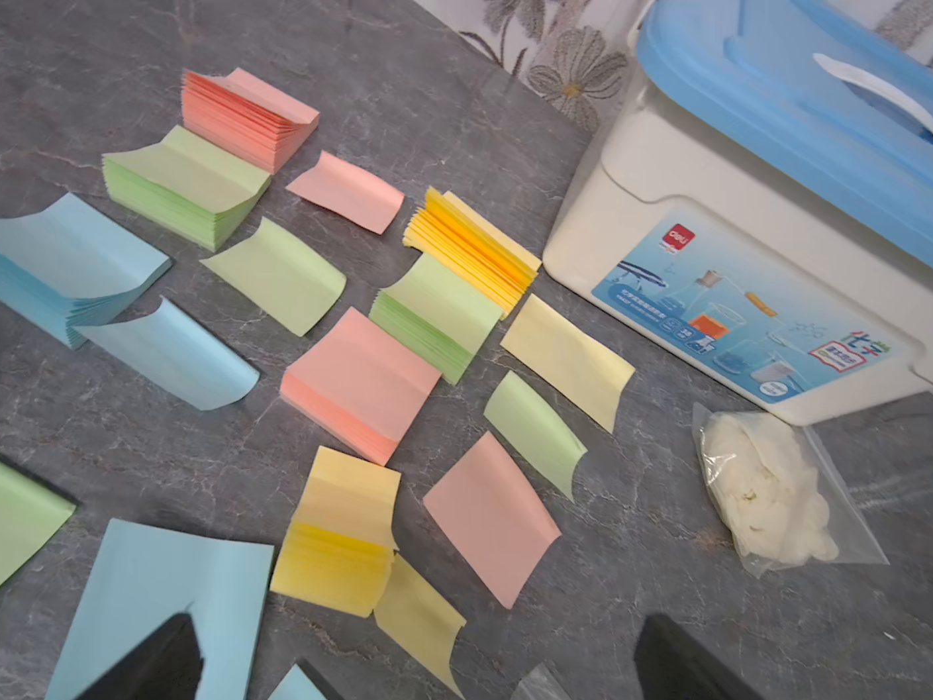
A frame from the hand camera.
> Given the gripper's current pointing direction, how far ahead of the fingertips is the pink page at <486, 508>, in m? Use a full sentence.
Only counting the approach direction, the pink page at <486, 508> is forward of the fingertip plane by 0.161 m.
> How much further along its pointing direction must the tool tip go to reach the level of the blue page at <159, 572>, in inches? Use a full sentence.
Ignoring sideways offset, the blue page at <159, 572> is ahead of the fingertips along the tool axis by 3.5 in.
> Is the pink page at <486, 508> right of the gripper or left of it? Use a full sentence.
With the gripper as reference, the pink page at <486, 508> sits to the right.
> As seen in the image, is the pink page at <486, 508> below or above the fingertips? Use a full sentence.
In the image, the pink page at <486, 508> is above the fingertips.
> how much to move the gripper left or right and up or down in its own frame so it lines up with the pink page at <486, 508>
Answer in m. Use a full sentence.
In gripper coordinates, pointing the fingers straight at the pink page at <486, 508> calls for a shift of 0.043 m to the right and 0.105 m down.
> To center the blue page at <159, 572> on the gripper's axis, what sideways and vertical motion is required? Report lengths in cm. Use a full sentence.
The alignment correction needed for the blue page at <159, 572> in the tool frame is 12.3 cm to the left and 8.1 cm down.
